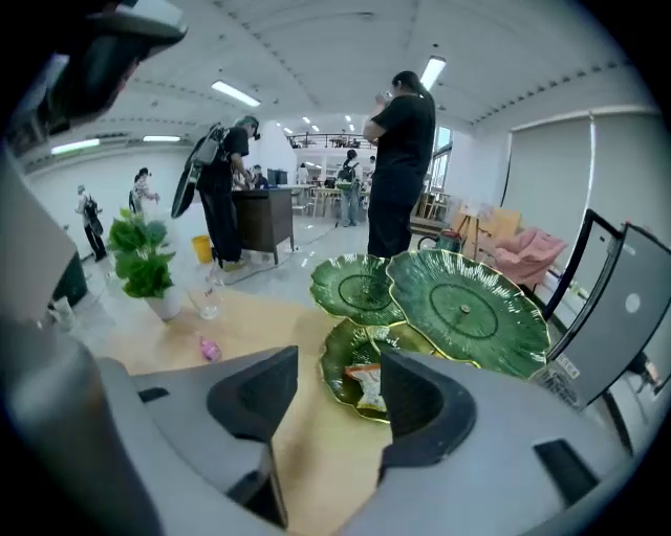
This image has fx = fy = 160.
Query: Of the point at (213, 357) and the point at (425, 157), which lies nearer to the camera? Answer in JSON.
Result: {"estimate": "point at (213, 357)"}
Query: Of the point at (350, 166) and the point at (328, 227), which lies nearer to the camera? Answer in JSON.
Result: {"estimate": "point at (350, 166)"}
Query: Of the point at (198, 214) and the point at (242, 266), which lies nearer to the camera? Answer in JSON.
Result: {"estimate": "point at (242, 266)"}
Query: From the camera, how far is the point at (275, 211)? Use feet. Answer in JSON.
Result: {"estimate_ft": 4.6}
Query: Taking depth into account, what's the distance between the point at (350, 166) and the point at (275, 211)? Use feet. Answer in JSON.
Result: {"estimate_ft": 6.4}
